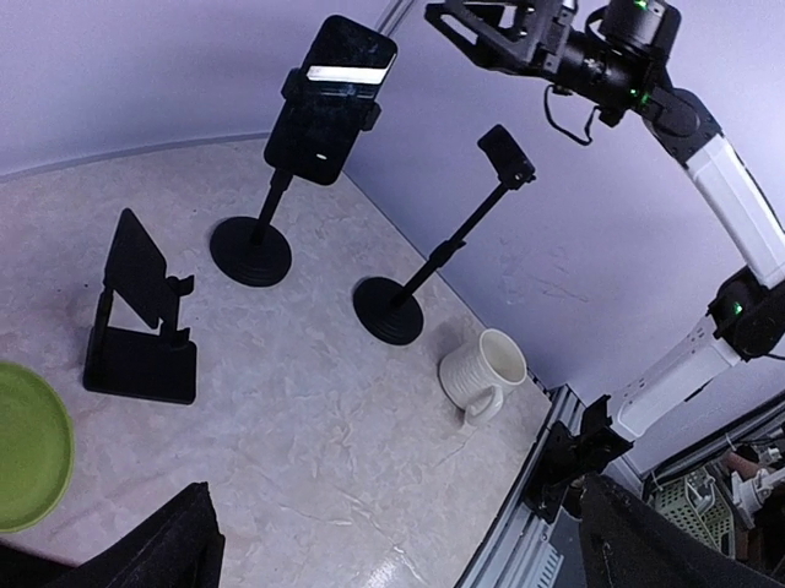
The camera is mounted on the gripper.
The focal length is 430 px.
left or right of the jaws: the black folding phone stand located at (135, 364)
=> left
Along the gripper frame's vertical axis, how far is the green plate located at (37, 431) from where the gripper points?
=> 13.6 centimetres down
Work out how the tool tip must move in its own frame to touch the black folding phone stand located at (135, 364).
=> 25.0 centimetres to the left, 13.4 centimetres down, 23.7 centimetres forward
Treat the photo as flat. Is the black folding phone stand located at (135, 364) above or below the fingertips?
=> above
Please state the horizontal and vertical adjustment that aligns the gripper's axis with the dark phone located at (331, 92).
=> 5.2 centimetres to the left, 9.3 centimetres up
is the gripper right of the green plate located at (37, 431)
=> yep
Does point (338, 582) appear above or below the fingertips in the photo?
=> below
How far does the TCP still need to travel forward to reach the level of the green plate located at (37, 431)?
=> ~12.9 centimetres
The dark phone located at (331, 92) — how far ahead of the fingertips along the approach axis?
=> ~32.0 centimetres
